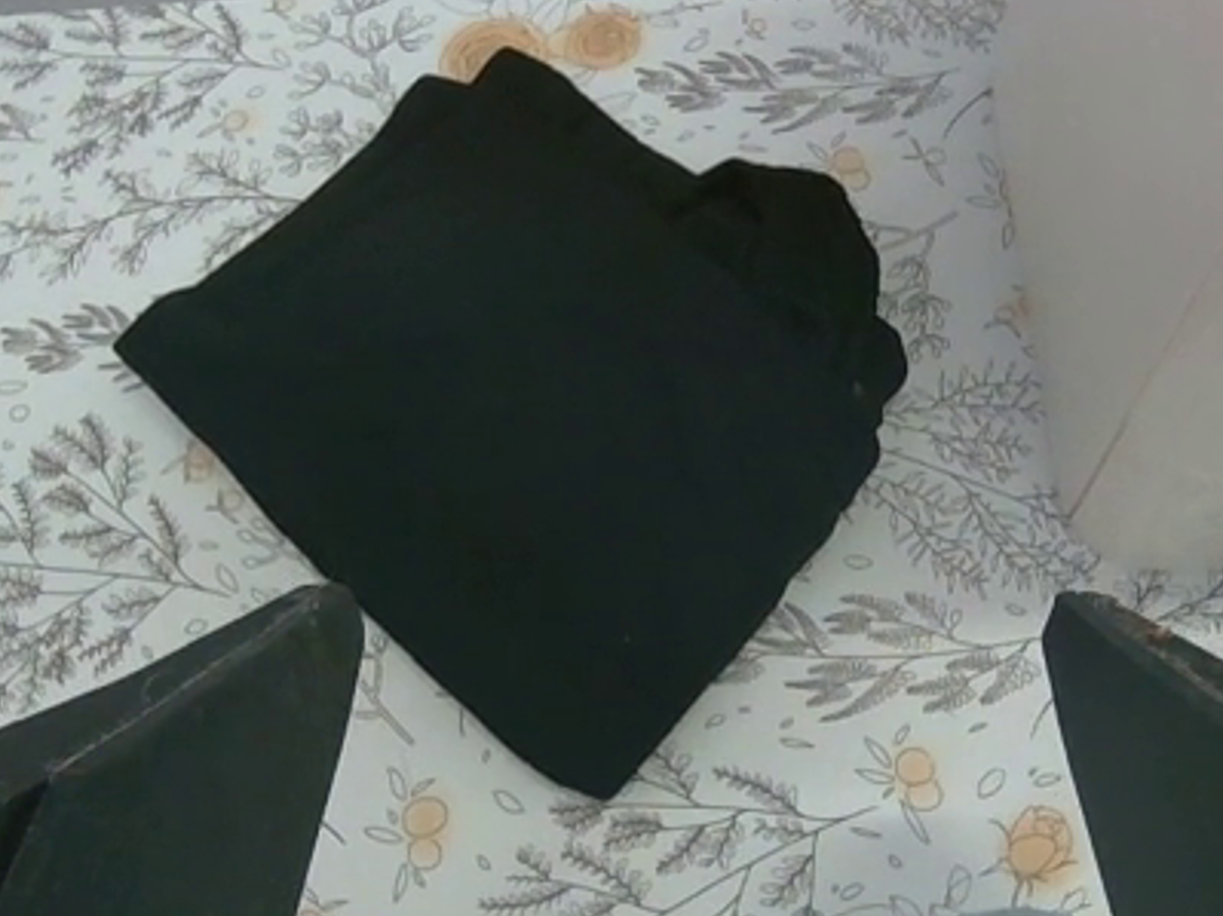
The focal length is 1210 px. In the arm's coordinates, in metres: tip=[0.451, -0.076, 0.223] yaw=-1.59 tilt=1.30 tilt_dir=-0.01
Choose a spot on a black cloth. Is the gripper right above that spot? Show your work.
Black cloth: at (547, 384)
Going straight down, the gripper lands at: (748, 833)
Gap right in the image: about -0.058 m
Gap up in the image: about 0.129 m
Image right, in the arm's axes = (cos(yaw), sin(yaw)) = (cos(-1.59), sin(-1.59)) = (-0.019, -1.000)
Image up, in the arm's axes = (-sin(yaw), cos(yaw)) = (1.000, -0.019)
Move = gap right * image right + gap up * image up = -0.058 * (-0.019, -1.000) + 0.129 * (1.000, -0.019) = (0.130, 0.056) m
Target = tip + move = (0.451, -0.076) + (0.130, 0.056) = (0.581, -0.020) m
Distance to move = sqrt(0.130^2 + 0.056^2) = 0.142 m
Lined up (within 0.02 m)? 0.142 >= 0.02, so no
